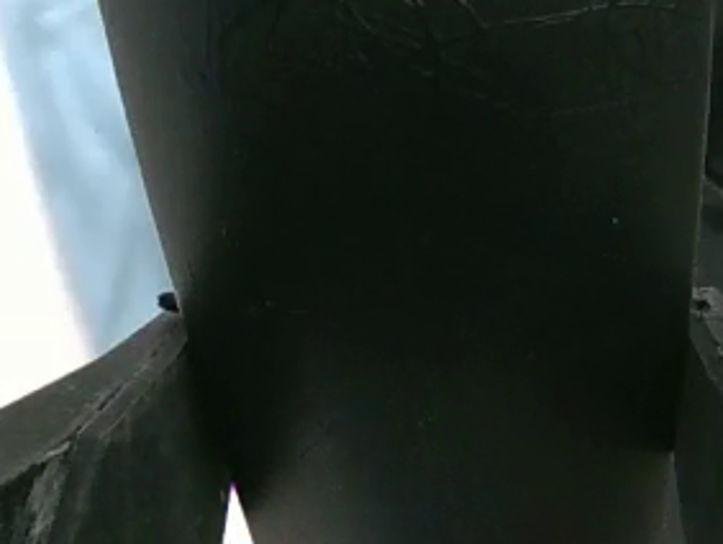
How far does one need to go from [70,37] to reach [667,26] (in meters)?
0.290

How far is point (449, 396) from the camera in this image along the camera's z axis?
0.108 meters

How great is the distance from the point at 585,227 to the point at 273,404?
0.040 meters

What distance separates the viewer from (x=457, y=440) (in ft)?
0.365

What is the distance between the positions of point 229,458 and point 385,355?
0.034 m

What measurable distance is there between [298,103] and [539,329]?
35 millimetres

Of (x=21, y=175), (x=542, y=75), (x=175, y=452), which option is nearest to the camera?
(x=542, y=75)

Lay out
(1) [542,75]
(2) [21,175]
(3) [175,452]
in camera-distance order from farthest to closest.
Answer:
(2) [21,175] → (3) [175,452] → (1) [542,75]

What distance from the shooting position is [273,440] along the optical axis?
118 millimetres

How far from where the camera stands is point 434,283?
3.99 inches

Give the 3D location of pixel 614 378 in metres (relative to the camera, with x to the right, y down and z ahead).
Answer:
(0.028, 0.012, 0.111)

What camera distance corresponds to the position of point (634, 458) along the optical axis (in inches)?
4.71

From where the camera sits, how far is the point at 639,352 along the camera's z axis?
0.111m

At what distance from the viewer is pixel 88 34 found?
34.7 centimetres

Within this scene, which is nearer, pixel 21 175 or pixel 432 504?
pixel 432 504

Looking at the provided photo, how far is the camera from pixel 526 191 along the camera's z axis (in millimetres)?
96

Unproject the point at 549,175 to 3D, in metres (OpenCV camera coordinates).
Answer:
(0.018, -0.009, 0.095)

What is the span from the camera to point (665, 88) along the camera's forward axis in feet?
0.304

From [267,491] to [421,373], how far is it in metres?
0.029

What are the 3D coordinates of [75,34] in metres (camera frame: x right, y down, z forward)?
(-0.094, -0.080, 0.346)

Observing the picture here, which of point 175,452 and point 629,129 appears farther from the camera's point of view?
point 175,452
